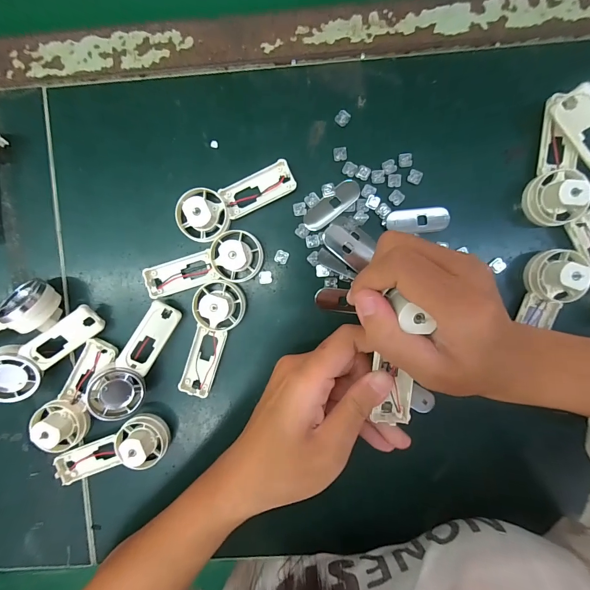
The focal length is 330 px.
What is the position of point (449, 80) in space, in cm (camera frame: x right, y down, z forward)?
(11.8, -16.3, 25.4)

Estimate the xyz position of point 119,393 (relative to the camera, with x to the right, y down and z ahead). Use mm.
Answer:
(-132, 74, 244)

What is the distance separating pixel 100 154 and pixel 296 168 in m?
0.159

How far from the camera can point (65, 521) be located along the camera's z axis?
0.275 metres

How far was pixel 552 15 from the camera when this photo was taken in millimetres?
249

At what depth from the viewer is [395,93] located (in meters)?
0.256

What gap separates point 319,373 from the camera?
18.0 cm

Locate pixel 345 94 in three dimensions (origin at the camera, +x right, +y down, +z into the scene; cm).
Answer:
(3.8, -15.4, 25.4)

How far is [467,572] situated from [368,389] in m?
0.133

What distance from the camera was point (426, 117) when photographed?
0.257 meters

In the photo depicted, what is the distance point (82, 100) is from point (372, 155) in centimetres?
23.3

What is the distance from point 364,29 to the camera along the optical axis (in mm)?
251

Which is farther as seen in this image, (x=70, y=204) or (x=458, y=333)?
(x=70, y=204)

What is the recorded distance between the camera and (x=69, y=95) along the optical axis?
256 millimetres

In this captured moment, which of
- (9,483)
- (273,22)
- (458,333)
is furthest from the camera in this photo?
(9,483)

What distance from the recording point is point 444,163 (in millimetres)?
260

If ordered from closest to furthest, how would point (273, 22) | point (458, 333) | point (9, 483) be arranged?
point (458, 333) < point (273, 22) < point (9, 483)

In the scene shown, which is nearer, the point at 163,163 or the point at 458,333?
the point at 458,333

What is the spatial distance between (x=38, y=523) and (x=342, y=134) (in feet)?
1.344

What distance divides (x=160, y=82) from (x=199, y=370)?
0.752 feet

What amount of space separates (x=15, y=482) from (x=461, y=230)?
0.426 metres

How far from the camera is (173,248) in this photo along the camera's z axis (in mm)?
264

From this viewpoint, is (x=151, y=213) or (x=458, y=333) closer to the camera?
(x=458, y=333)
